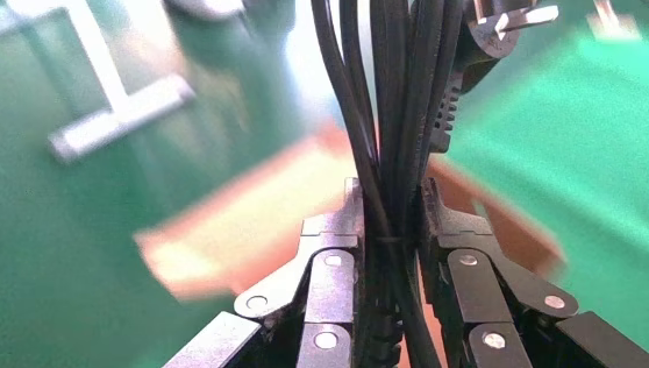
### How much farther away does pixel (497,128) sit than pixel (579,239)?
10.6 centimetres.

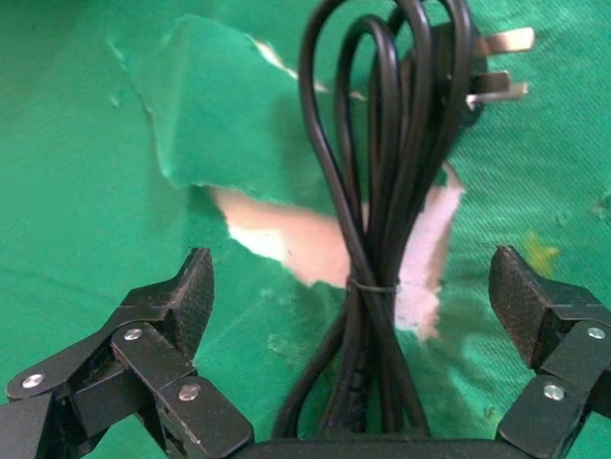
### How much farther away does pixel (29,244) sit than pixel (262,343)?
4.0 centimetres.

